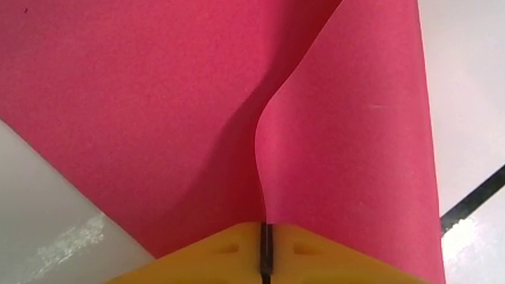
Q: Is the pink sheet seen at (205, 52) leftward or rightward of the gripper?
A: left
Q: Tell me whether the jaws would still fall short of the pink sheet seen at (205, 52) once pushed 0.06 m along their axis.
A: no
